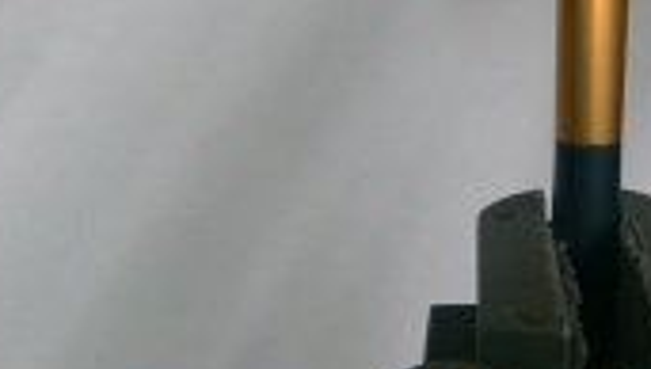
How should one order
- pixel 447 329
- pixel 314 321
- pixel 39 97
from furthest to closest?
pixel 39 97
pixel 314 321
pixel 447 329

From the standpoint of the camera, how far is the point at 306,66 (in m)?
0.244

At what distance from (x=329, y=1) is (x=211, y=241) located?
81 mm

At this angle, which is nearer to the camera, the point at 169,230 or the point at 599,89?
the point at 599,89

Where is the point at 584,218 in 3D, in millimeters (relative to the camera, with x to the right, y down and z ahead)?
(30, 4, 93)

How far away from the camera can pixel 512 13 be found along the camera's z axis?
0.811 feet

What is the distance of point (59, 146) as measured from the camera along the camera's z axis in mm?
238

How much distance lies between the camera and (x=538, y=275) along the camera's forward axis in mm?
85

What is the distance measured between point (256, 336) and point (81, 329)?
0.042 m

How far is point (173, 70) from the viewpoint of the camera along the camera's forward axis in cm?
24.7

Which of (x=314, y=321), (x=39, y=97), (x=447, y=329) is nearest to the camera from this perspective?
(x=447, y=329)

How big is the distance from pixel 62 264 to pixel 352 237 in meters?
0.071

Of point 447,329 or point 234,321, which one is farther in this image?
point 234,321

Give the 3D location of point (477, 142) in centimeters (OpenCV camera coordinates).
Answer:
(4.3, -1.2, 23.0)

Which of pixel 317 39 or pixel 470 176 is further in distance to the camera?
pixel 317 39

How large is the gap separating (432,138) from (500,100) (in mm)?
24

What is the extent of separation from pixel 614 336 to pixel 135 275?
15.2 centimetres

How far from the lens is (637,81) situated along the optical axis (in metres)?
0.234

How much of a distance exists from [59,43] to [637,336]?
20.7 centimetres

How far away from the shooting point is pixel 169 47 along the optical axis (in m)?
0.250

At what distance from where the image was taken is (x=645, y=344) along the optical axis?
0.259 ft

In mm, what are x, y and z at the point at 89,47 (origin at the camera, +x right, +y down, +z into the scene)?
(-64, -38, 252)

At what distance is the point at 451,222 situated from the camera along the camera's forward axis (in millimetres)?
220
